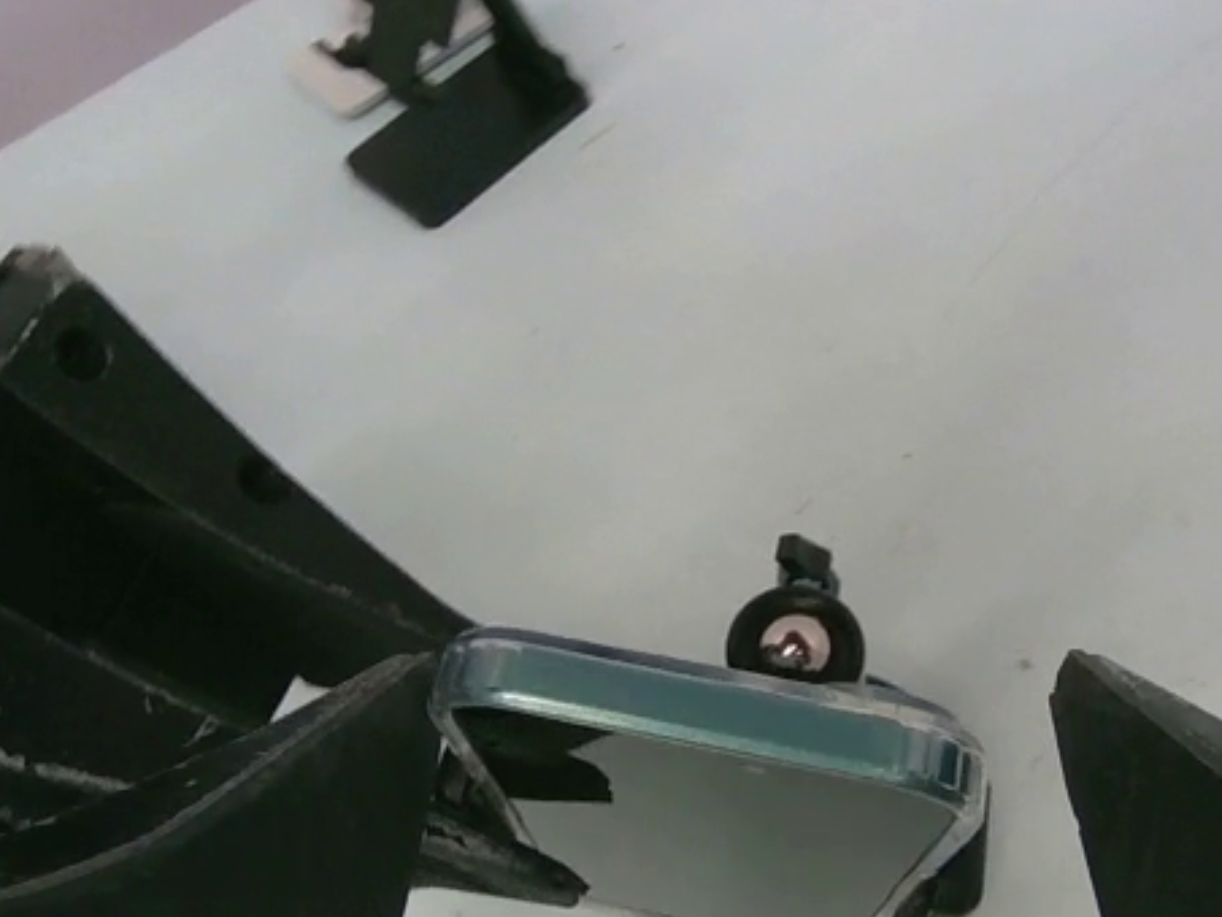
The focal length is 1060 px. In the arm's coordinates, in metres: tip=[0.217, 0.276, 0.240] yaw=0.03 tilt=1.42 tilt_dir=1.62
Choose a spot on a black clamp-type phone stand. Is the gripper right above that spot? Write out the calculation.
Black clamp-type phone stand: at (793, 631)
Where the gripper would land: (747, 679)
Offset right in the image ≈ 0.003 m
Offset up in the image ≈ 0.034 m
Image right, in the arm's axes = (cos(yaw), sin(yaw)) = (cos(0.03), sin(0.03)) = (1.000, 0.030)
Image up, in the arm's axes = (-sin(yaw), cos(yaw)) = (-0.030, 1.000)
Move = offset right × image right + offset up × image up = 0.003 × (1.000, 0.030) + 0.034 × (-0.030, 1.000) = (0.002, 0.034) m
Goal = tip + move = (0.217, 0.276) + (0.002, 0.034) = (0.219, 0.310) m
Distance to move = √(0.002² + 0.034²) = 0.034 m
Lined up (within 0.02 m)? 0.034 ≥ 0.02, so no
